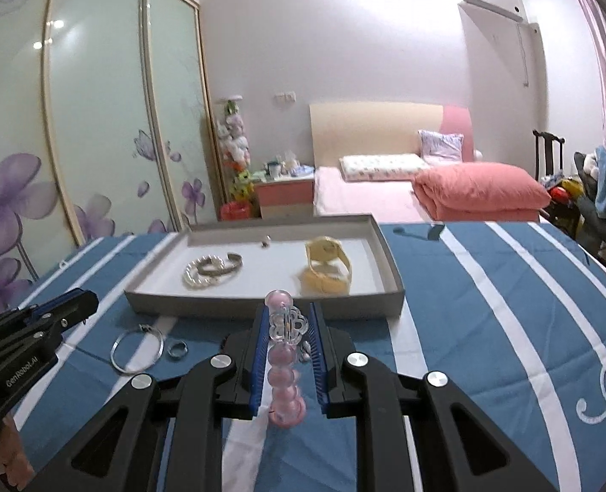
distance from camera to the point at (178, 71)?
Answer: about 1.5 meters
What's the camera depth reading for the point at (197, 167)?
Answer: about 1.9 meters
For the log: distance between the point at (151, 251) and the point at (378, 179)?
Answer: about 1.6 meters
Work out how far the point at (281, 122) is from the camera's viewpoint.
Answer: about 2.1 meters
